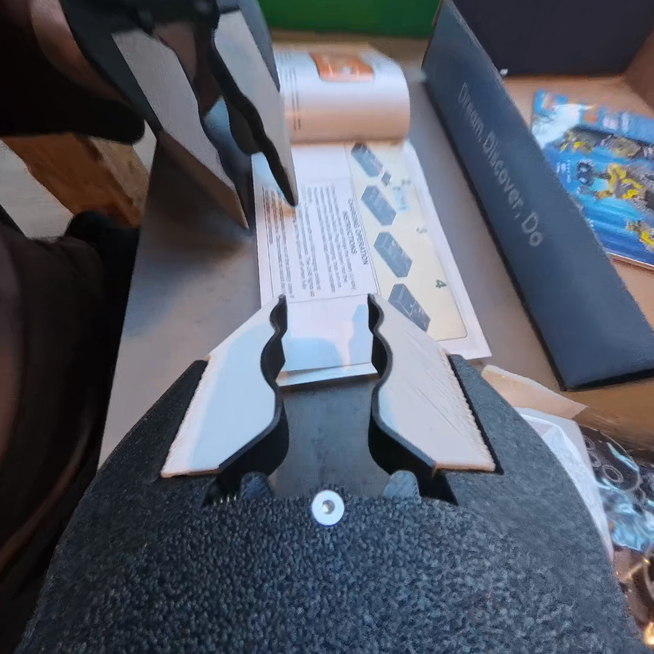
<question>Give the depth of the surface at (627, 517) relative to the camera.
[A] 10.8 centimeters
[B] 5.0 centimeters</question>
<answer>A</answer>
<question>Depth order question: does the surface at (176, 444) come after the surface at (392, 362) going away from the camera?
[A] No
[B] Yes</question>
<answer>A</answer>
<question>Which one is more distant from the lens: the surface at (23, 257) or the surface at (623, 351)?
[A] the surface at (23, 257)
[B] the surface at (623, 351)</question>
<answer>A</answer>
<question>Depth of the surface at (534, 109) from the viewer?
[A] 13.6 centimeters
[B] 26.1 centimeters
[C] 7.1 centimeters
[D] 3.7 centimeters</question>
<answer>B</answer>
<question>how far away is the surface at (534, 109) from the surface at (392, 362)
[A] 32.5 centimeters
[B] 22.8 centimeters</question>
<answer>A</answer>
<question>Tell me the distance from the viewpoint to the surface at (220, 450).
[A] 3.5 centimeters
[B] 1.8 centimeters
[C] 6.6 centimeters
[D] 1.0 centimeters</question>
<answer>C</answer>
<question>What is the distance between the surface at (220, 450) and the surface at (627, 517), measured point to point?
[A] 3.3 centimeters
[B] 7.1 centimeters
[C] 33.4 centimeters
[D] 15.4 centimeters</question>
<answer>D</answer>
